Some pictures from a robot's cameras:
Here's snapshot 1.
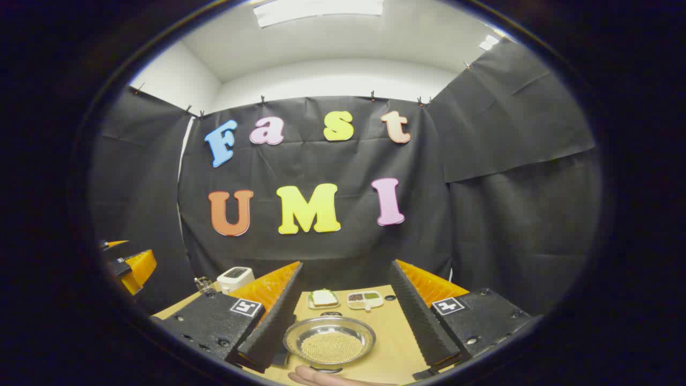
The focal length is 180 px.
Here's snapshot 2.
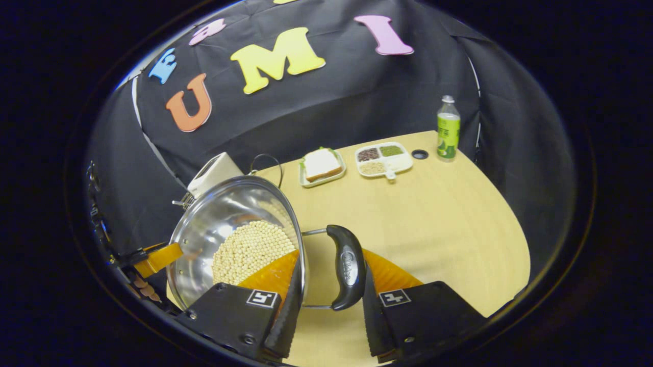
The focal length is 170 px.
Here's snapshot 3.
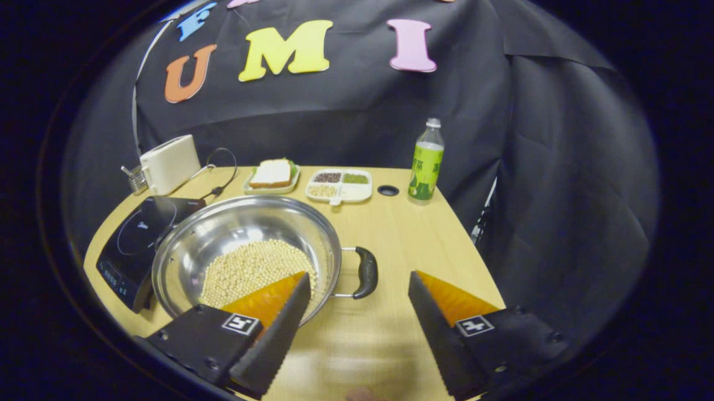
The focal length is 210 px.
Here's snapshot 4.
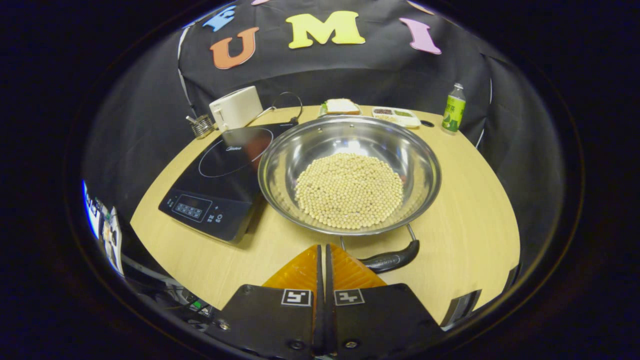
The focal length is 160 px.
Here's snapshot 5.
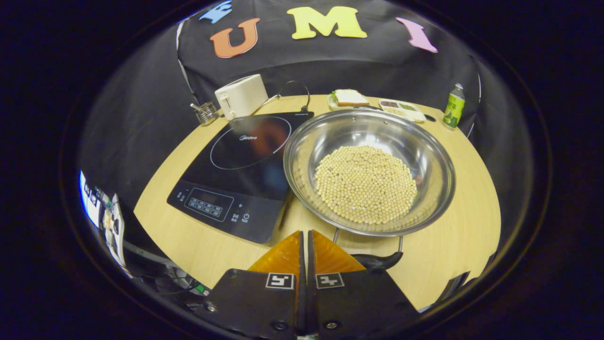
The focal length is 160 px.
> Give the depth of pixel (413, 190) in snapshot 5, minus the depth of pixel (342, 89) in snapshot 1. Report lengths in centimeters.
-105.1 centimetres
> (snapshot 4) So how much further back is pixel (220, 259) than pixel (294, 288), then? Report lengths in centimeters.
~12.4 centimetres
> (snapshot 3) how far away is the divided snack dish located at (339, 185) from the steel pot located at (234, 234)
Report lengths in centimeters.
~28.6 centimetres
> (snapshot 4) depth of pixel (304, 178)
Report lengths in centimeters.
~29.1 centimetres
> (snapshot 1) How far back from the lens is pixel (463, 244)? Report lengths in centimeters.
~83.3 centimetres
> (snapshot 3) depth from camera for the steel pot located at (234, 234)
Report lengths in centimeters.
~30.1 centimetres
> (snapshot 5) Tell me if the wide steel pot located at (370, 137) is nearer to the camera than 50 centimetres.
yes
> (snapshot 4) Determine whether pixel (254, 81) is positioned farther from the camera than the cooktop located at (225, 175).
yes
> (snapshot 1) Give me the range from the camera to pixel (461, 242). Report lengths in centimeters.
~85.3 centimetres
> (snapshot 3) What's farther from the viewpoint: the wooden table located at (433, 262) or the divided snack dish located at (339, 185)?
the divided snack dish
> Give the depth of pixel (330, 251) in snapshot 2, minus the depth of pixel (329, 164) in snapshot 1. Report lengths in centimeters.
-72.4 centimetres
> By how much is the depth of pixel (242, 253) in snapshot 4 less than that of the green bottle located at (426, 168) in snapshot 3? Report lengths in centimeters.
19.2 centimetres
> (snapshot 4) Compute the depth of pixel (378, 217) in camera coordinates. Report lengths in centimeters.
~22.1 centimetres
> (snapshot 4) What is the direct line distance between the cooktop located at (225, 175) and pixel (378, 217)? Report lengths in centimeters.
~28.5 centimetres
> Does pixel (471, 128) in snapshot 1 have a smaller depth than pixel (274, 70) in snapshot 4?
no
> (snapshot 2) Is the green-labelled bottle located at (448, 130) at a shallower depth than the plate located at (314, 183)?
yes
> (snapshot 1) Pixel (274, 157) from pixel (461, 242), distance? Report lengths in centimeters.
~131.4 centimetres
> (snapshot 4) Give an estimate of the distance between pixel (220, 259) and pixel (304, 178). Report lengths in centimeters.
~22.2 centimetres
